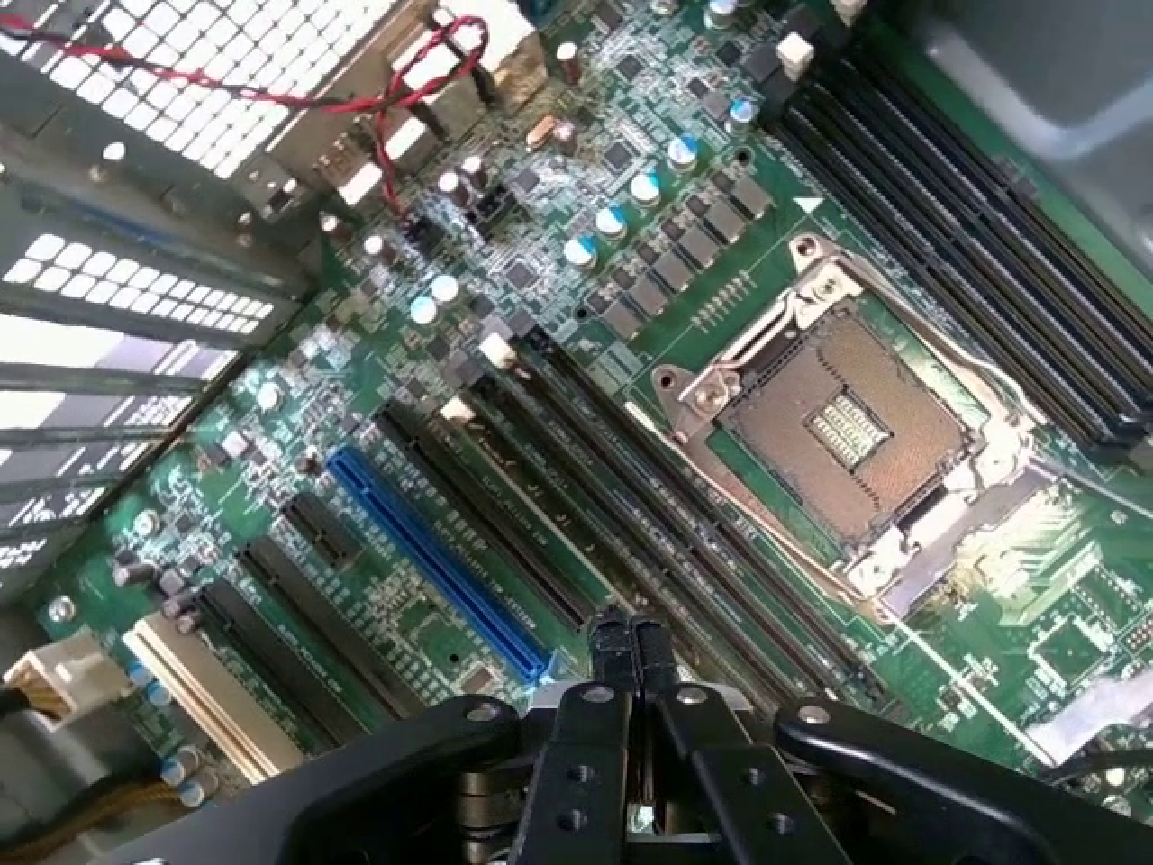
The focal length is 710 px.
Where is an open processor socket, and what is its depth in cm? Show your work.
Location: (849, 422)
Edges: (753, 322), (961, 538)
Apparent size = sqrt((961 - 753)**2 + (538 - 322)**2) = 300 px
Real size ~ 8.4 cm
Distance = focal length * real size / apparent size = 710 * 8.4 / 300 = 19.9 cm
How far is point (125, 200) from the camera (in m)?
0.146
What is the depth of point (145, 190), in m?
0.160
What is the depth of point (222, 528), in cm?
22.6
